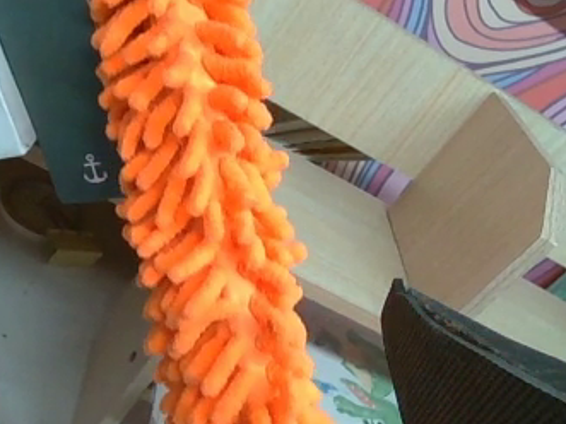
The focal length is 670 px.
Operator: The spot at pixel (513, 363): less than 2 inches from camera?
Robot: no
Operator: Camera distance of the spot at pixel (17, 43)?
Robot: Estimated at 9.7 inches.
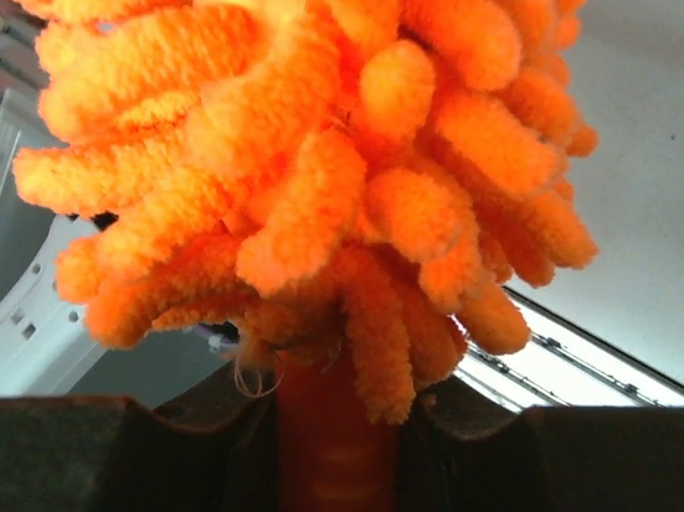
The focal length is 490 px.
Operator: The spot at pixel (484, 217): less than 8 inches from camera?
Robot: yes
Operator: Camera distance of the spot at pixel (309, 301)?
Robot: Estimated at 2.9 inches.
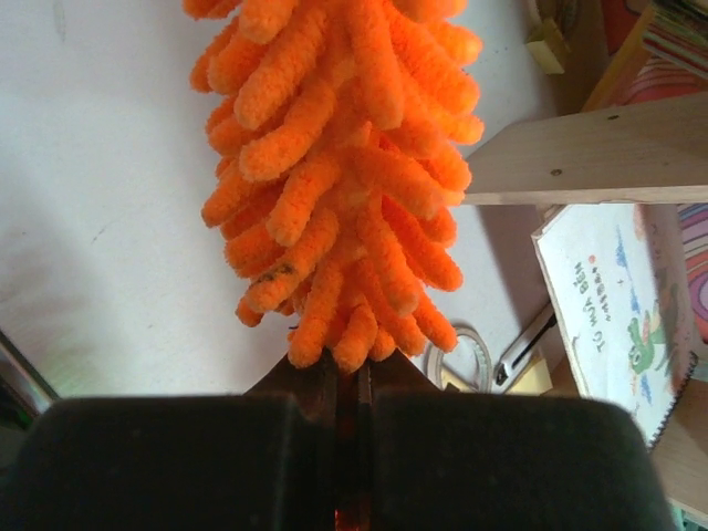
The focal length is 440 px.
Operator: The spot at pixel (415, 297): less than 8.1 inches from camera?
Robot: yes
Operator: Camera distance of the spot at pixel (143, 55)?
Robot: Estimated at 10.1 inches.
